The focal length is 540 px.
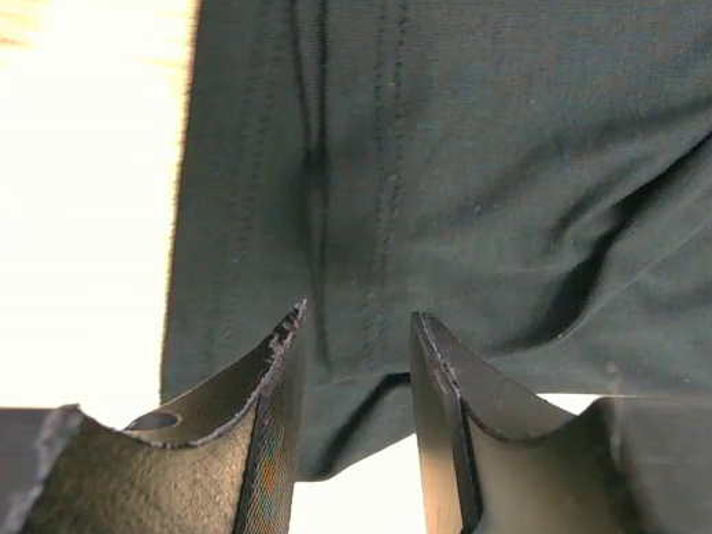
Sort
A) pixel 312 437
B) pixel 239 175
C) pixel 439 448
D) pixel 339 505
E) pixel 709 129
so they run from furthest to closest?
pixel 339 505 → pixel 312 437 → pixel 709 129 → pixel 239 175 → pixel 439 448

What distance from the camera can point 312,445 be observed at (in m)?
0.205

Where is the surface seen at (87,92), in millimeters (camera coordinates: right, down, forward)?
(-66, -43, 132)

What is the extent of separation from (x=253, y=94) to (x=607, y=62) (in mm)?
104

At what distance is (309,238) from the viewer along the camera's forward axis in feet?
0.534

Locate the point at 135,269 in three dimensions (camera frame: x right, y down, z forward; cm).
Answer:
(-6.3, 0.1, 15.7)

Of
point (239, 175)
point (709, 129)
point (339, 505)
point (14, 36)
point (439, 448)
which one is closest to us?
point (439, 448)

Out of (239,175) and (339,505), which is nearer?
(239,175)

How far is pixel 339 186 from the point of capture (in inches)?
6.20

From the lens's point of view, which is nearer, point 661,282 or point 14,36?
point 14,36

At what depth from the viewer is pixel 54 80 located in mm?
129

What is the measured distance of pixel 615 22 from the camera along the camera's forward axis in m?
0.151

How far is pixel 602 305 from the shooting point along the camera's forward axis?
20.4 centimetres

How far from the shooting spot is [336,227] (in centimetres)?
16.4

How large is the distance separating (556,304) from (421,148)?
80mm

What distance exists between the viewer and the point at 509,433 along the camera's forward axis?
65 millimetres

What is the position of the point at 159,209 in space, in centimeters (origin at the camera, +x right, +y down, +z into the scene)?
(-5.4, -1.6, 15.0)

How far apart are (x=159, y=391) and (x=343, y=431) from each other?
0.224 feet

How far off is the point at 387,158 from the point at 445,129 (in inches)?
0.74

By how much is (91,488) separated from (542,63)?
6.12 inches

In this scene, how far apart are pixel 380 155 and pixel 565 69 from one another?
61mm

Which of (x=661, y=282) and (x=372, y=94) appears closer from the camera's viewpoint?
(x=372, y=94)

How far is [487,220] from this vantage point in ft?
0.571
